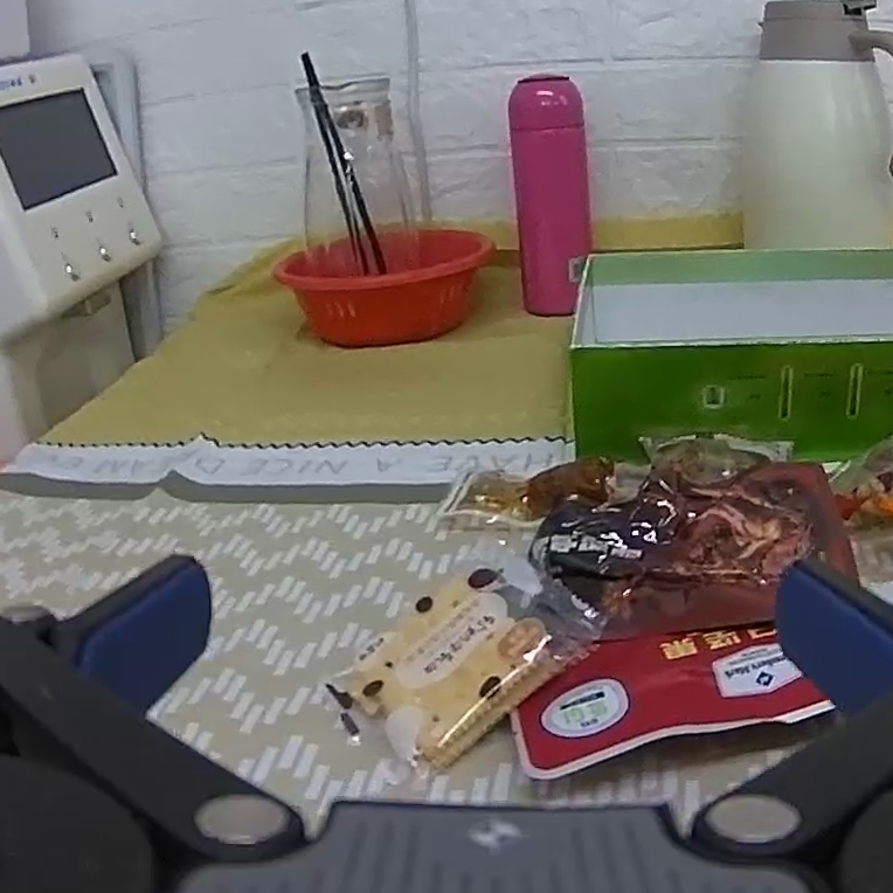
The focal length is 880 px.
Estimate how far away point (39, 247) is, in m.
0.648
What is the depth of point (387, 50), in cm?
77.5
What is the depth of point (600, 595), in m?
0.321
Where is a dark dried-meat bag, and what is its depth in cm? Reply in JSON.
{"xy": [680, 534], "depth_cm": 33.9}
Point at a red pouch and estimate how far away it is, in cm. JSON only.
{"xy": [662, 693], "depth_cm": 26.3}
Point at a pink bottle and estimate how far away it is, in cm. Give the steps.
Pixel: (549, 198)
Edges: (514, 198), (589, 193)
Size in the image = sqrt((589 - 514)**2 + (198 - 193)**2) = 75 px
True size ~ 6.4 cm
Depth = focal length * true size / size in the image = 880 * 6.4 / 75 = 75.1 cm
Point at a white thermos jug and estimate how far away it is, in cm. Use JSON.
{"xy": [825, 139], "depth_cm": 64.0}
